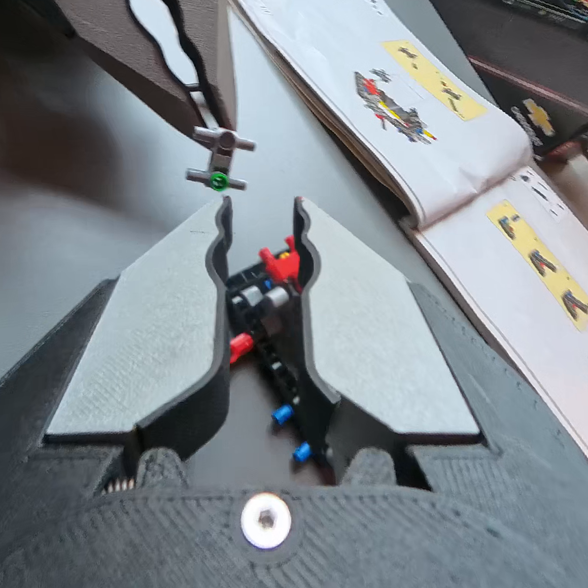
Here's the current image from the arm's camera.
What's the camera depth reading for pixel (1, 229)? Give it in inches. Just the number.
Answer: 5.9
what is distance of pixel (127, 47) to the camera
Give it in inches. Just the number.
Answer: 5.3
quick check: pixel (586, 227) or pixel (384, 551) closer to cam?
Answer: pixel (384, 551)
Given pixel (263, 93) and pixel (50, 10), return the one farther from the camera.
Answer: pixel (263, 93)
